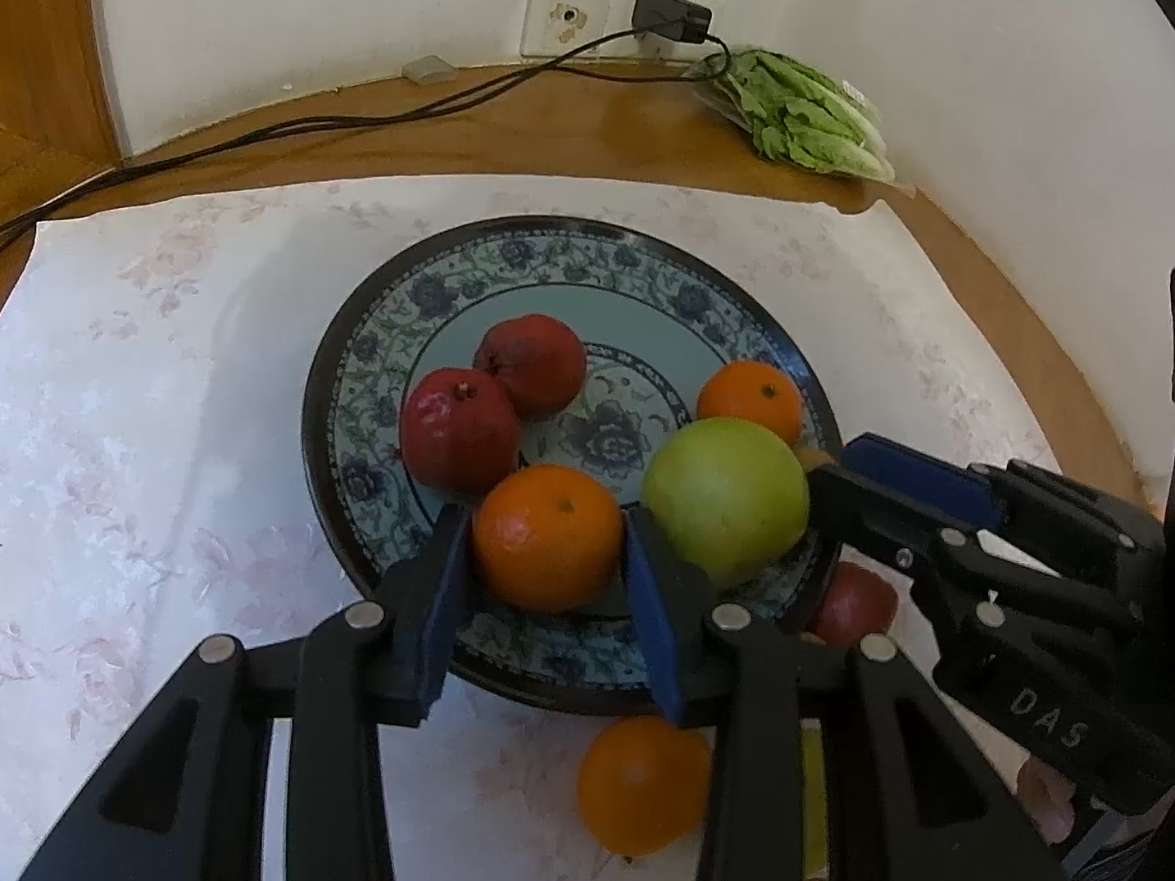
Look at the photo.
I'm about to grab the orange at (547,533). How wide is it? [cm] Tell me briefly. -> Measured across, the orange at (547,533) comes to 3.4 cm.
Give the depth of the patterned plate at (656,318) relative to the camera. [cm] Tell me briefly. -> In camera coordinates, the patterned plate at (656,318) has a depth of 19.3 cm.
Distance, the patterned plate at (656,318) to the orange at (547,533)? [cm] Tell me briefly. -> The distance separating the patterned plate at (656,318) and the orange at (547,533) is roughly 11.5 cm.
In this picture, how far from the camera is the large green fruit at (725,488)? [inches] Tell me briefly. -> The distance from the camera to the large green fruit at (725,488) is 4.3 in.
